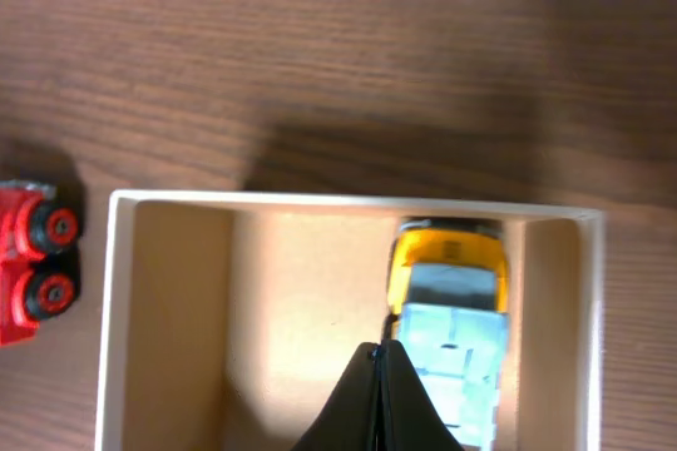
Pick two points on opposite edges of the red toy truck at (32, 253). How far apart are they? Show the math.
Physical size ≈ 9.5 cm
Endpoints: (32, 182), (32, 336)
Apparent size = 336 - 182 = 154 px
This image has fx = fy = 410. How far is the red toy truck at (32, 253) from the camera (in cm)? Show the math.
Distance = focal length · physical size / apparent size = 410 · 9.5 / 154 = 25.3 cm
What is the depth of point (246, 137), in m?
0.26
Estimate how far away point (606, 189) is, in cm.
23.7
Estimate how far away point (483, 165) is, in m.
0.25
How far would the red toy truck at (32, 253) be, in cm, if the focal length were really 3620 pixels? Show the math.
Distance = focal length · physical size / apparent size = 3620 · 9.5 / 154 = 223.3 cm
